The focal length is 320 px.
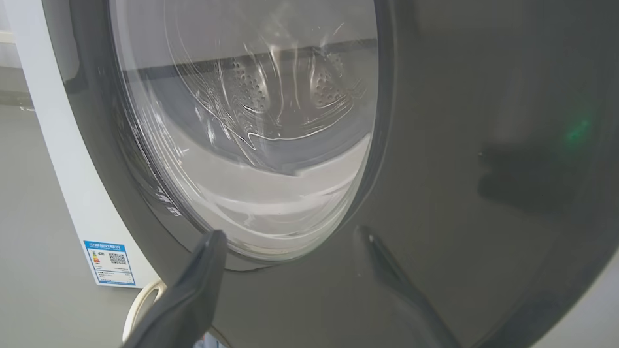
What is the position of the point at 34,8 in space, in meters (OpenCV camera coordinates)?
(-0.296, -0.179, 0.331)

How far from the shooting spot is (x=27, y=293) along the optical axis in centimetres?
55.0

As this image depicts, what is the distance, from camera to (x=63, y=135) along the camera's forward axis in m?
0.41

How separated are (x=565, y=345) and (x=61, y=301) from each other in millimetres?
966

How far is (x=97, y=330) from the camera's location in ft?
1.70

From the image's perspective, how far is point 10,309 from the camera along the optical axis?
52.0 centimetres

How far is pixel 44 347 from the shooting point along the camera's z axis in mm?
481

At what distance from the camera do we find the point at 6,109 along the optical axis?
1.10m

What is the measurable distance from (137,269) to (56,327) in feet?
0.51

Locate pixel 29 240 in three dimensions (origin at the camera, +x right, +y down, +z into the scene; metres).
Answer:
(-0.589, 0.141, 0.647)

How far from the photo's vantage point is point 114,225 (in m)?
0.49

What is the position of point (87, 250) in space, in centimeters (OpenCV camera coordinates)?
(-37.0, 12.8, 52.2)

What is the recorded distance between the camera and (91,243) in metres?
0.51

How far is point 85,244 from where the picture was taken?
0.51m
